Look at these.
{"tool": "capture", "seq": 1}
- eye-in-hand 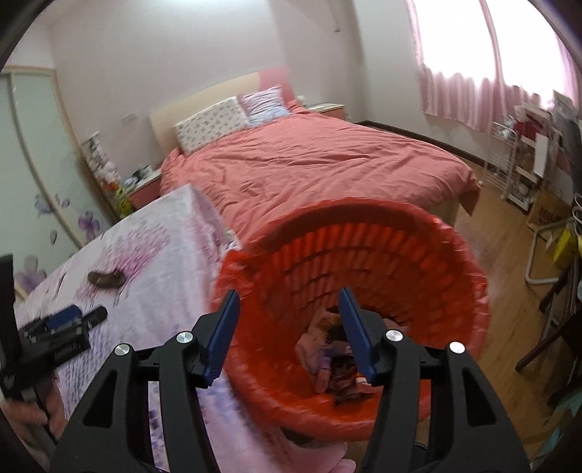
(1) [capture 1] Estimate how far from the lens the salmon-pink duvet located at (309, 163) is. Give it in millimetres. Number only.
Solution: 1028
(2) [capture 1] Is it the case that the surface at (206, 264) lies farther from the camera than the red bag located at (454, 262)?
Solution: yes
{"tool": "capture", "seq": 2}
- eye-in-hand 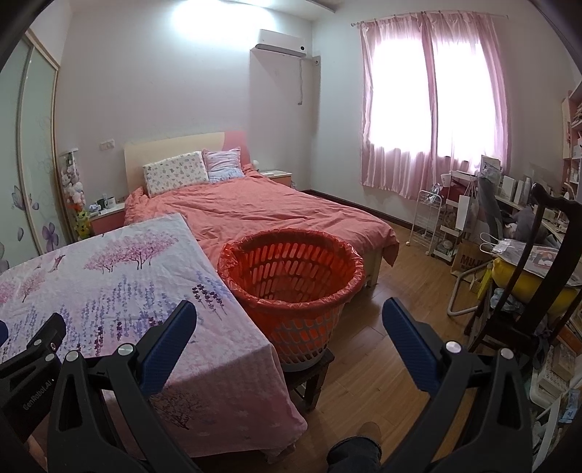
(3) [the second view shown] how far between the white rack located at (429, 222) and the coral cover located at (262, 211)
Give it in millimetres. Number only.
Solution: 1749
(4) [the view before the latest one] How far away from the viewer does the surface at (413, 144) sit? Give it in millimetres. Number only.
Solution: 936
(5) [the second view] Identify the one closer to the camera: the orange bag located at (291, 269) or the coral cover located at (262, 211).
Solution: orange bag
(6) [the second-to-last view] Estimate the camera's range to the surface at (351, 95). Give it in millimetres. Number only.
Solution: 2439
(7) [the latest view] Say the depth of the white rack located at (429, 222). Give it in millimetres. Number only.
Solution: 2034
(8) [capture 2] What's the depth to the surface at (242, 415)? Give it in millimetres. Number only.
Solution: 231
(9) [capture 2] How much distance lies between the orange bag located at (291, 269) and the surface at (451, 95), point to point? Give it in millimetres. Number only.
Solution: 2261
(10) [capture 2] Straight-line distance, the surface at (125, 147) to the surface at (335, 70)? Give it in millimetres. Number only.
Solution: 2796
